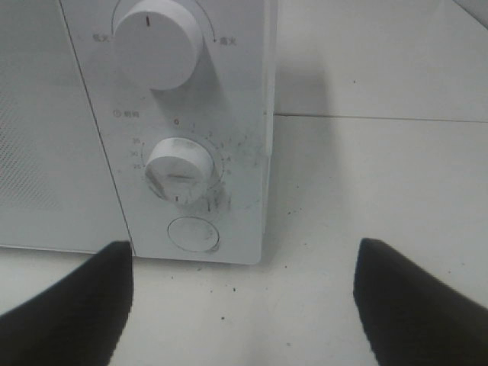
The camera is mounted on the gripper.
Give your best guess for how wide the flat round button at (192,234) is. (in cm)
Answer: Around 4 cm
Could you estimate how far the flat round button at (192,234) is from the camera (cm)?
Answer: Around 26 cm
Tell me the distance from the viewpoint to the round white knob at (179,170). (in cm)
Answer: Around 21 cm
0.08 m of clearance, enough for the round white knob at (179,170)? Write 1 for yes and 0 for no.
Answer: 1
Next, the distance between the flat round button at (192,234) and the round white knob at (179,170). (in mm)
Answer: Around 72 mm
